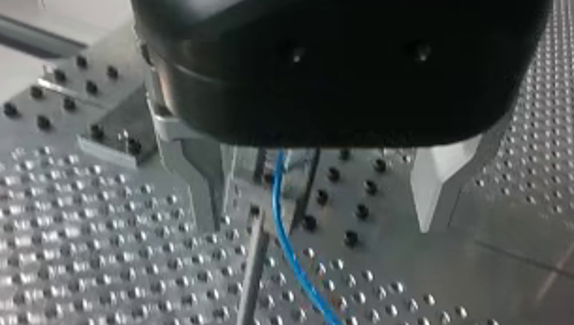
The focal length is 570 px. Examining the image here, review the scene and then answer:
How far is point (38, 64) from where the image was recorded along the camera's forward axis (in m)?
1.767

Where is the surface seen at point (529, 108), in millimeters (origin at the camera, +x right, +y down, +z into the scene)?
(238, -53, 571)

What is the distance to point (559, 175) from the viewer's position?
485 millimetres

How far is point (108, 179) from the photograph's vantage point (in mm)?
393

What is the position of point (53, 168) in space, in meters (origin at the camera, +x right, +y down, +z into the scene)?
(-0.161, 0.004, 0.392)

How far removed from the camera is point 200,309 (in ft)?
1.054

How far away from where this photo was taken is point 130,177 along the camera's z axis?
399 mm

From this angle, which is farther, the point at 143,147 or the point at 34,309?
the point at 143,147

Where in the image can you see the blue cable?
[300,278]

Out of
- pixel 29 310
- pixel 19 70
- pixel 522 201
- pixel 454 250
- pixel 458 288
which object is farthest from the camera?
pixel 19 70

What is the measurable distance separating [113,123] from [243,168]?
241 millimetres

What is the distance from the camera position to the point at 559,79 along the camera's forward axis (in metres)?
0.630

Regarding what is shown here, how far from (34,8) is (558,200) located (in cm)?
200.5

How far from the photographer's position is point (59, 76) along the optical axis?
0.475 m

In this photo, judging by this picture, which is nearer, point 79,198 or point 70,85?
point 79,198

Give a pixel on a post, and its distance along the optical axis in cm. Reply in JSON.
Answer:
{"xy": [249, 295], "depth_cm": 26.5}

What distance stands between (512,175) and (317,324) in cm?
24.0

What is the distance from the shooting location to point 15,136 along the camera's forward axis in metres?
0.413

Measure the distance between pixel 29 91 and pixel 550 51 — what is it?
0.568 metres
